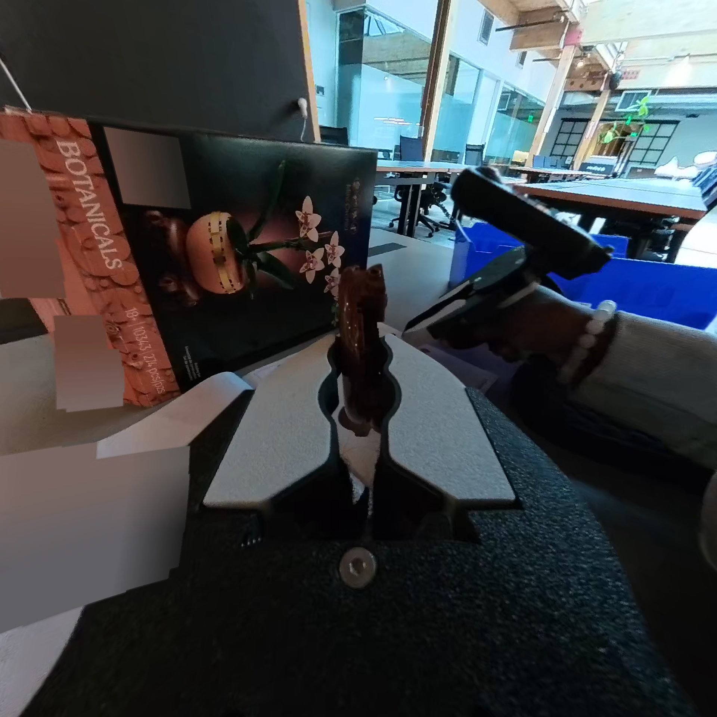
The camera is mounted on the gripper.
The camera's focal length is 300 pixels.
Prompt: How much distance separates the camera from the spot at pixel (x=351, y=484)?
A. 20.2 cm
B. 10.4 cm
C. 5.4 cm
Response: A.

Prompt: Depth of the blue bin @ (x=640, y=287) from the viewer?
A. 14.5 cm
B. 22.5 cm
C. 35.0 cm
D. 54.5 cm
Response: C.

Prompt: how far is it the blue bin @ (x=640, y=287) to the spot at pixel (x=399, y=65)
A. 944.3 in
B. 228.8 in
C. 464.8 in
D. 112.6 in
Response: B.

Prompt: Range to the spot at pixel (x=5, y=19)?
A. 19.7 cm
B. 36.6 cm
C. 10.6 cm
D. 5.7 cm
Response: A.

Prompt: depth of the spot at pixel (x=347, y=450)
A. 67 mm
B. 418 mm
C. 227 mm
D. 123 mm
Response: C.

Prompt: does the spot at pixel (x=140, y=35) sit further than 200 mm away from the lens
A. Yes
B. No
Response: A.

